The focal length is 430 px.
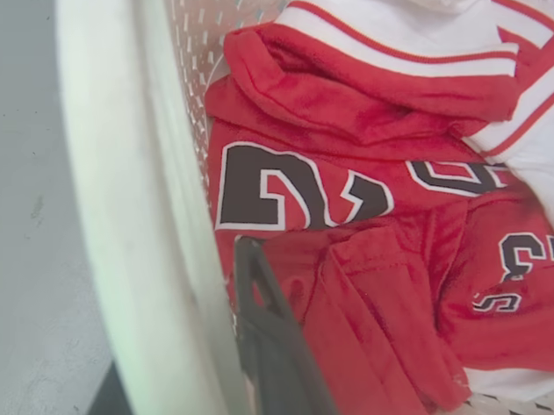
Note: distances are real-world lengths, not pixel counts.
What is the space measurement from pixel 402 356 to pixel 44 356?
0.541ft

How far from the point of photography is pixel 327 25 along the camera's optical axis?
0.210 meters

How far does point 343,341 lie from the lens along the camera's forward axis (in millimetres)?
191

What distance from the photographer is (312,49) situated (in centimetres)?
20.8

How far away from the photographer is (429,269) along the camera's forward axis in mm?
217

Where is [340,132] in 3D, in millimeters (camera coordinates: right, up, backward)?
(28, 35, -205)

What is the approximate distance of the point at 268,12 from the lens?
0.218 metres

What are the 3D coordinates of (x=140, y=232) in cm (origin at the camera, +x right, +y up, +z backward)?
(-1.6, -0.3, -5.0)

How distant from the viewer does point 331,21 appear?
0.211 metres

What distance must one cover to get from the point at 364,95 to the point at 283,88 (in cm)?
3.9

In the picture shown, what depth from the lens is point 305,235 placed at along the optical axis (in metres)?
0.203

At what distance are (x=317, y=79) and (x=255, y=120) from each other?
1.33 inches

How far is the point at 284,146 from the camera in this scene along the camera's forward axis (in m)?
0.213

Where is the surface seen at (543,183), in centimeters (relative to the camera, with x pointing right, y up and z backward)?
(11.7, 1.1, -20.6)

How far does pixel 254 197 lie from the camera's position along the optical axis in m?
0.197

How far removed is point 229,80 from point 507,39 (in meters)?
0.125

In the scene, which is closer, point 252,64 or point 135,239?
point 135,239

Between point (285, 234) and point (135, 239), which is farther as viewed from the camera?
point (285, 234)

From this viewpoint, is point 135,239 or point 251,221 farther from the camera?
point 251,221

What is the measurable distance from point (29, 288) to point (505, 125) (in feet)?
0.770

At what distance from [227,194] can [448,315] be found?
0.380 ft
